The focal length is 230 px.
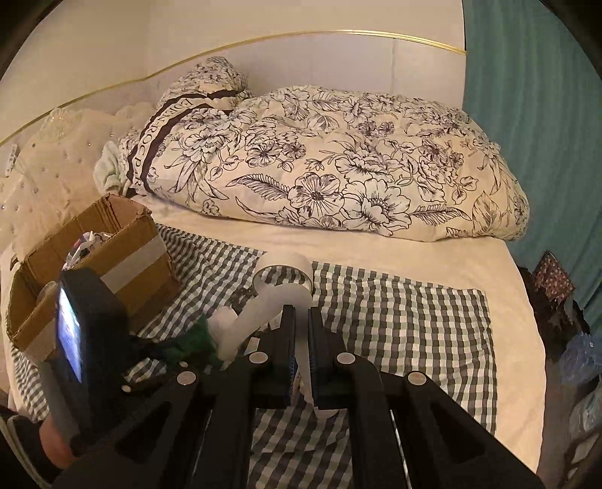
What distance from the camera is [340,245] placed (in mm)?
424

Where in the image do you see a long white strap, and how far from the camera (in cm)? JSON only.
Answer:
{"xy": [263, 312], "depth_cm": 14.3}

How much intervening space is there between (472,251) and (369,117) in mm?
423

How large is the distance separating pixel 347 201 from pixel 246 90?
0.810 metres

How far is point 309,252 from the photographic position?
1.354 feet

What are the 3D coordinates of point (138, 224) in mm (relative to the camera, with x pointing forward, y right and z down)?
(241, -206, -36)

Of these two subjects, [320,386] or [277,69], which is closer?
[320,386]

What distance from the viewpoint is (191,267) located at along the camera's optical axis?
0.384 metres

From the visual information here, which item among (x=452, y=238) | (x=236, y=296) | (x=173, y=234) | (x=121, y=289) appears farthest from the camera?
(x=173, y=234)

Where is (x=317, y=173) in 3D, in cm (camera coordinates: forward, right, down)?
(42.3, 3.1, -14.9)

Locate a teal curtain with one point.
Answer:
(534, 94)

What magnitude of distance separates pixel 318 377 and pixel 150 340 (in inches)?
7.75

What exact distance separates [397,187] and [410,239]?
108mm

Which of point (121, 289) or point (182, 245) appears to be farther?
point (182, 245)

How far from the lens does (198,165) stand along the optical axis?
17.94 inches

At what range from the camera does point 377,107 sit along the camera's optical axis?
52.3cm

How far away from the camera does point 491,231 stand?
0.386 metres

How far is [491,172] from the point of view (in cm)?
37.5

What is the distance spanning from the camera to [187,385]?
62 mm

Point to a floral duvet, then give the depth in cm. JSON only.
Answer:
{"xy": [339, 166], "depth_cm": 42.1}
